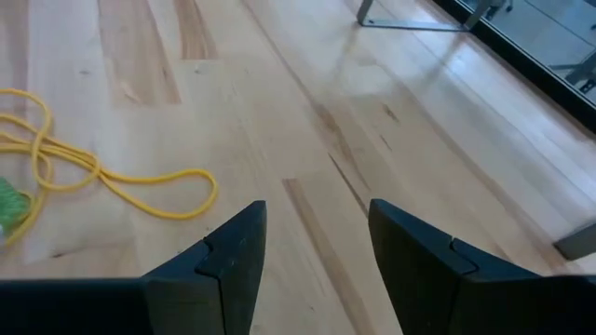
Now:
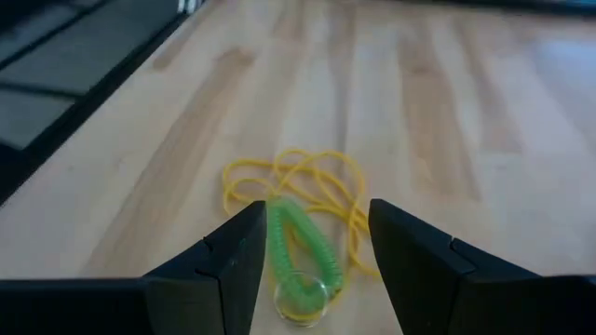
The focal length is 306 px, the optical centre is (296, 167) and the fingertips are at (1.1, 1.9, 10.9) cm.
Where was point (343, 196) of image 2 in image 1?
[26, 131]
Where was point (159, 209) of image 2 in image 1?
out of view
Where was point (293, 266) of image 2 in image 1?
out of view
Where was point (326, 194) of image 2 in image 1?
[3, 134]
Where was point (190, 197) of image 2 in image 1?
out of view
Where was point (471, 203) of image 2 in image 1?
[172, 108]
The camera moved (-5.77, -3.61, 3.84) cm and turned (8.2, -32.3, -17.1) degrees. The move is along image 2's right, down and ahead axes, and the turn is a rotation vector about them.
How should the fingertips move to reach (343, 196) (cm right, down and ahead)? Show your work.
In image 1: (26, 131)
Lens distortion: small
With the camera's turn undone = (26, 131) rotated by (-8.2, 32.3, 17.1) degrees = (257, 142)
Shift in x = 257 − 343 = -86 px
Pixels from centre = 257 − 296 = -39 px
Depth = (focal length × move right − pixels from centre × move ahead) ÷ shift = (306 × (-5.77) − (-39) × 3.84) ÷ (-86) = (-1765.62 − (-149.76)) ÷ (-86) = -1615.86 ÷ (-86) = 18.8 cm
Right of the camera = (x − centre x) × depth ÷ focal length = (343 − 296) × 18.8 ÷ 306 = 2.9 cm
Down from the camera = (y − centre y) × depth ÷ focal length = (196 − 167) × 18.8 ÷ 306 = 1.8 cm
From the fingertips = (right, down, depth) − fingertips = (2.9, 1.8, 18.8) − (1.1, 1.9, 10.9) = (1.8, -0.1, 7.9) cm
Would closing now pinch that exact spot? no
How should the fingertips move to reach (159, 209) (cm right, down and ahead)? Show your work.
In image 1: out of view, so can't triangulate
Estimated depth ≈ 17.0 cm
Right of the camera = (x − centre x) × depth ÷ focal length = (159 − 296) × 17.0 ÷ 306 = -7.6 cm
Down from the camera = (y − centre y) × depth ÷ focal length = (209 − 167) × 17.0 ÷ 306 = 2.3 cm
From the fingertips = (right, down, depth) − fingertips = (-7.6, 2.3, 17.0) − (1.1, 1.9, 10.9) = (-8.7, 0.4, 6.1) cm
Would closing now pinch that exact spot? no
